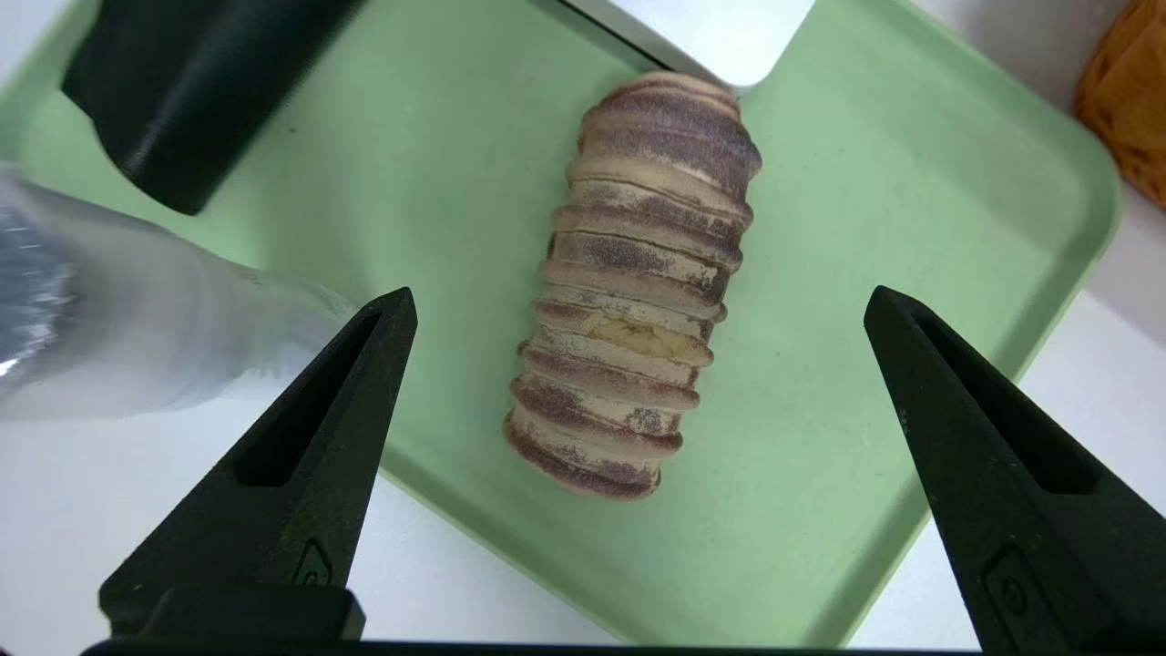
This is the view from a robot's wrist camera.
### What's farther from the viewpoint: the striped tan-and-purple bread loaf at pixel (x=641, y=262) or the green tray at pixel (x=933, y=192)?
the green tray

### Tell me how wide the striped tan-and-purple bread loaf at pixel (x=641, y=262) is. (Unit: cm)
6.5 cm

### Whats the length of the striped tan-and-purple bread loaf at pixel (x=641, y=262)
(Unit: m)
0.147 m

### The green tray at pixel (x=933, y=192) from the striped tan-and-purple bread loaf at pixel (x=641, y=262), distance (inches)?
5.2 in

